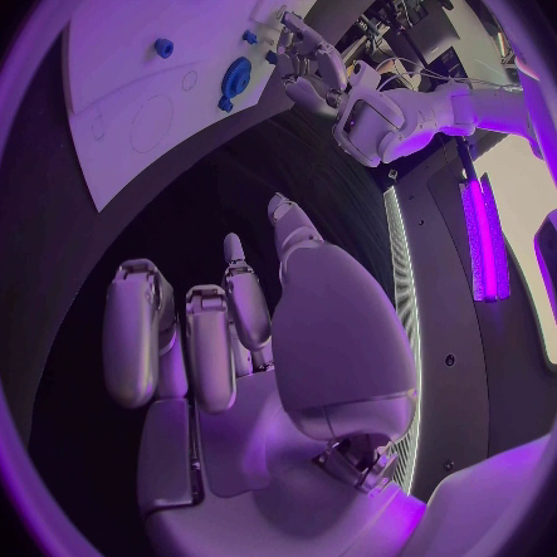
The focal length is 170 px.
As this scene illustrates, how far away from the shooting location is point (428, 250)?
125.9 cm

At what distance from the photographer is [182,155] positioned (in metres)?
0.254

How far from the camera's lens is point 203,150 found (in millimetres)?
307

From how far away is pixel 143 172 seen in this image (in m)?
0.189

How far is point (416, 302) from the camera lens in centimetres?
119.7

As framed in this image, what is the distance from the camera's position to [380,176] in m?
2.423

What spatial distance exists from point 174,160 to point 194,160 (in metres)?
0.067

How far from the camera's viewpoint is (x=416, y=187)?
5.608 ft

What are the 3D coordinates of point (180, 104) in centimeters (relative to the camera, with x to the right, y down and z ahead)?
(-12.8, -17.8, 15.3)

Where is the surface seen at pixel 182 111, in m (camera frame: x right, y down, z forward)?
(-0.131, -0.180, 0.165)

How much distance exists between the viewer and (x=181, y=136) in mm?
200

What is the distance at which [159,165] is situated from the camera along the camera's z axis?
212 millimetres

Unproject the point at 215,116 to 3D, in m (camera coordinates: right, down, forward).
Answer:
(-0.116, -0.235, 0.241)

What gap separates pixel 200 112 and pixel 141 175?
11.9 cm
